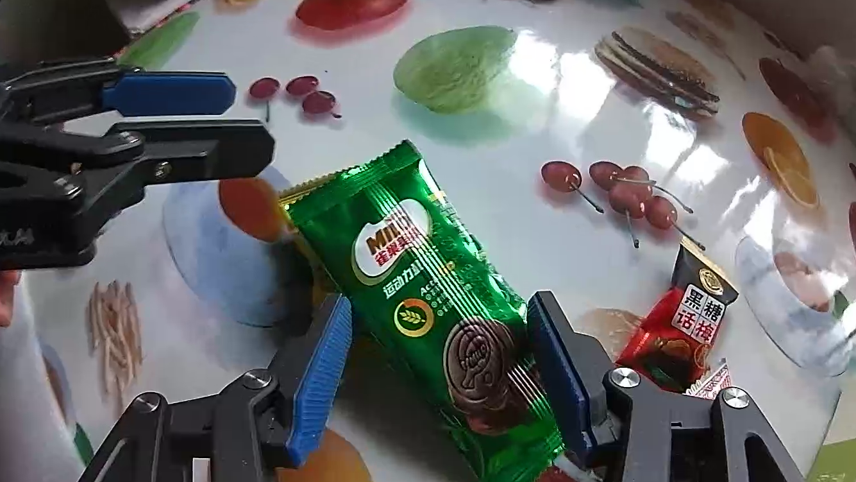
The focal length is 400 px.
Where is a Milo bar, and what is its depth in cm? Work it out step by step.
Pixel: (424, 291)
Edge pixels: (390, 359), (502, 279)
Size in pixels = sqrt((502 - 390)**2 + (359 - 279)**2) = 138 px
Physical size ~ 4.5 cm
Distance = focal length * physical size / size in pixels = 400 * 4.5 / 138 = 13.0 cm
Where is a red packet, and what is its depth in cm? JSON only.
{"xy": [670, 346], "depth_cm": 12.3}
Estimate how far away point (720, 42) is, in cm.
25.5
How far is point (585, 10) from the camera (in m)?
0.262
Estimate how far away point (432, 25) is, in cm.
24.4
